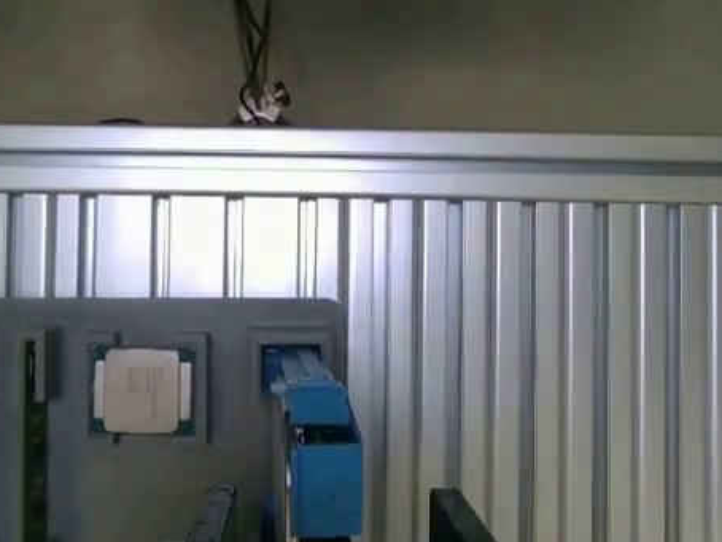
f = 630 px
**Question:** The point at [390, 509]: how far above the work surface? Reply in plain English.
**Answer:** Its height is 0.0 cm.

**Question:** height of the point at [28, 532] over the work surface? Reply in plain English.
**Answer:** It's 2.2 cm up.

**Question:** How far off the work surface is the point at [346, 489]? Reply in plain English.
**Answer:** It's 16.0 cm up.

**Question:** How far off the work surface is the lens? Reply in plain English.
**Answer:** It's 33.6 cm up.

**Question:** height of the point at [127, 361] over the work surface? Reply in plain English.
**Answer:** It's 1.9 cm up.

